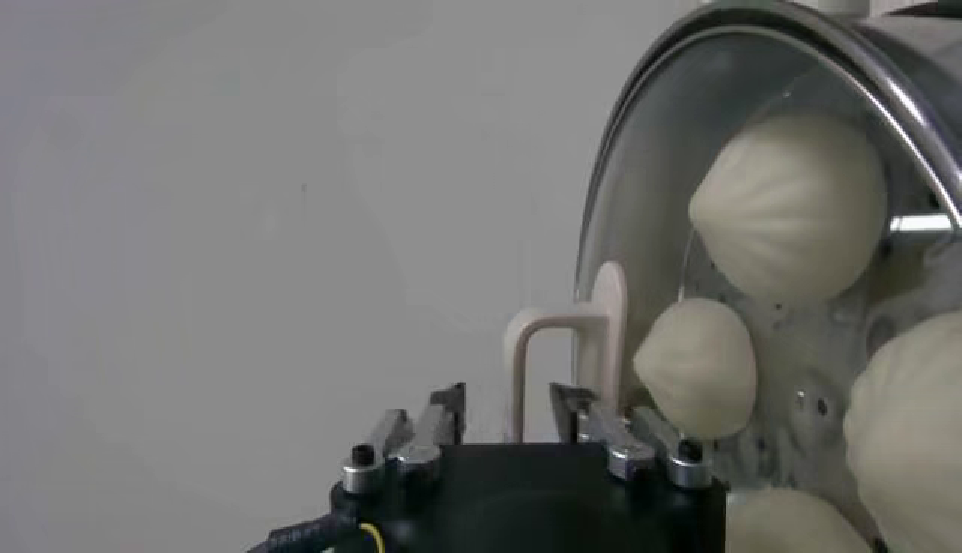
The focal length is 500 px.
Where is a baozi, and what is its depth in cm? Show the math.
Position in the image: (786, 203)
Opposite edges: (717, 158), (871, 256)
Apparent span = √((871 - 717)² + (256 - 158)²) = 183 px
Real span ≈ 6.7 cm
Depth = focal length × real span / apparent span = 500 × 6.7 / 183 = 18.3 cm
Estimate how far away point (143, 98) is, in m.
0.474
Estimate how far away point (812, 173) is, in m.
0.179
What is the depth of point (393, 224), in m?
0.503
